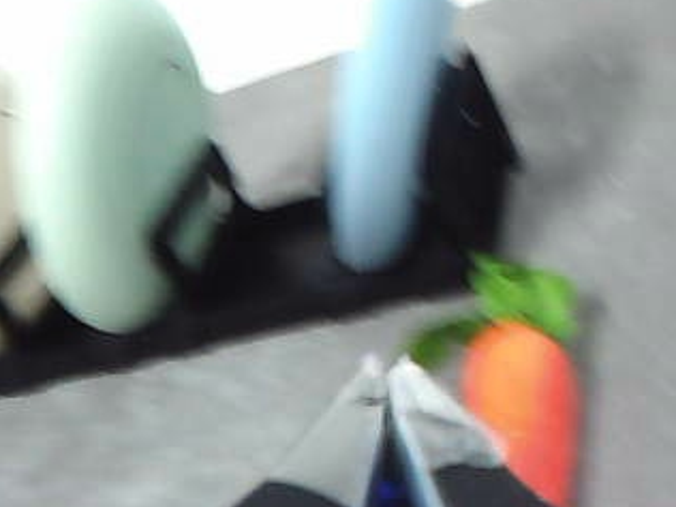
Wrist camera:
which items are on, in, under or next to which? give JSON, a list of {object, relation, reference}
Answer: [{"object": "pale green plate-like object", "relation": "in", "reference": "black rack"}, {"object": "light blue plate-like object", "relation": "in", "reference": "black rack"}, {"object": "carrot", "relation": "on", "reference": "grey surface"}, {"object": "carrot", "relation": "next to", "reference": "black rack"}]
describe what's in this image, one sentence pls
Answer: A blurry wrist-camera view of a grey surface with an orange carrot with green leaves near the gripper tips, and a black rack holding a pale green and a light blue plate-like object.
Checking: how far is the carrot @ x=523, y=403 from my camera right now? Roughly is fine.
Answer: 0.36 metres
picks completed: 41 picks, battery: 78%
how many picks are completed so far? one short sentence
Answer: 41 picks are completed so far.
How far from the camera would you say the spot at x=212, y=277 is? Roughly is fine.
Answer: 0.59 metres
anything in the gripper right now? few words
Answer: nothing gripped, as far as visible
